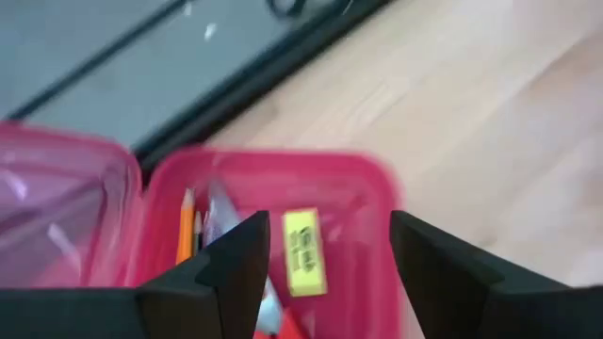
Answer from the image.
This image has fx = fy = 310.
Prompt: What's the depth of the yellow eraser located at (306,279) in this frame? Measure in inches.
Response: 7.1 inches

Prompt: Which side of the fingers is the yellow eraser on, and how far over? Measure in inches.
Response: 0.3 inches left

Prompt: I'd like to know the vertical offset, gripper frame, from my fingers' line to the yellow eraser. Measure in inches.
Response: 2.6 inches down

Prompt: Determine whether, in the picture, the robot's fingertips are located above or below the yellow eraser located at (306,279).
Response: above

